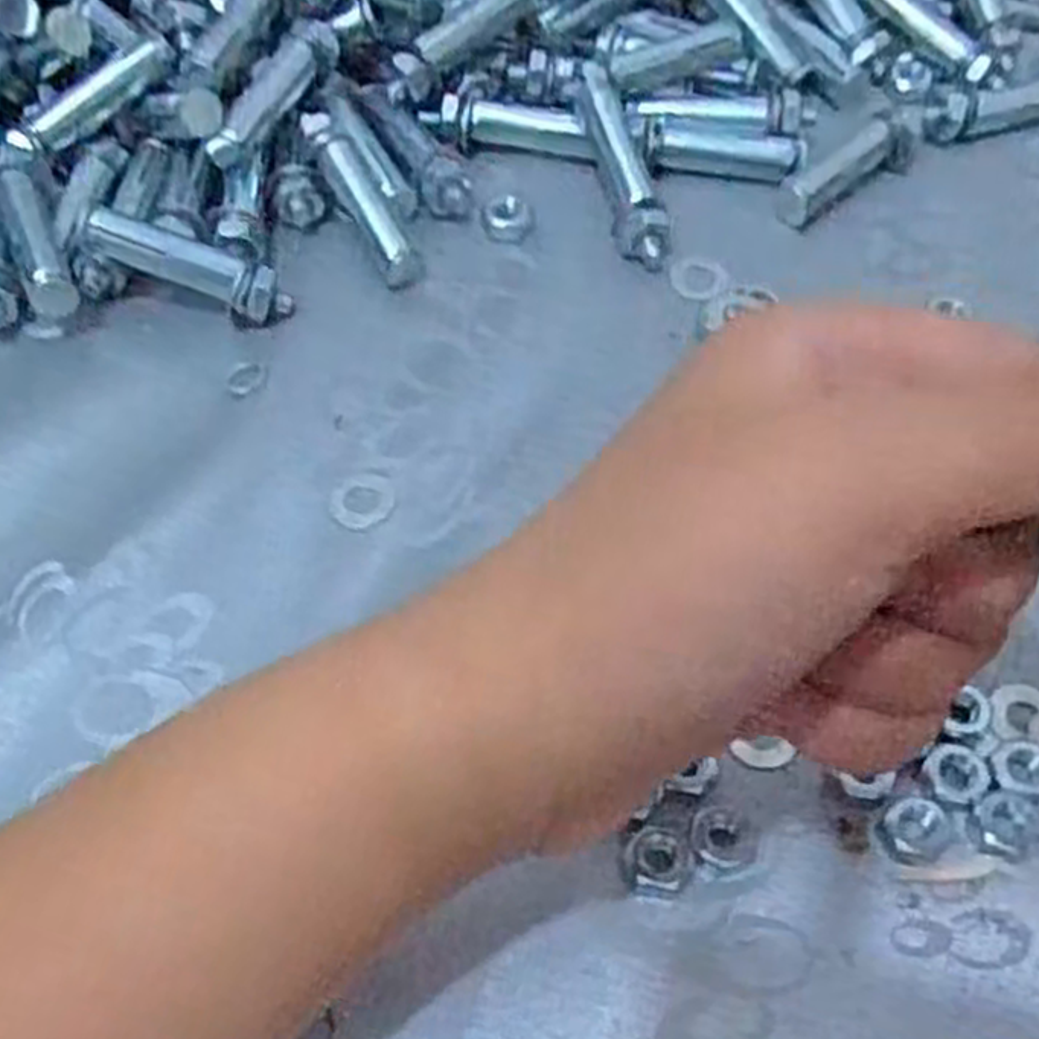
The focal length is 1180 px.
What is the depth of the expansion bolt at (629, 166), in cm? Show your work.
Endpoints: (594, 63), (654, 271)
Physical size ≈ 6.0 cm
Size in pixels = √((654 − 594)² + (271 − 63)²) = 216 px
Depth = focal length × physical size ÷ size in pixels = 1180 × 6.0 ÷ 216 = 32.8 cm
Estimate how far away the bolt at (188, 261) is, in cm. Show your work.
Endpoints: (87, 219), (291, 311)
Physical size ≈ 5.8 cm
Size in pixels = √((291 − 87)² + (311 − 219)²) = 224 px
Depth = focal length × physical size ÷ size in pixels = 1180 × 5.8 ÷ 224 = 30.6 cm
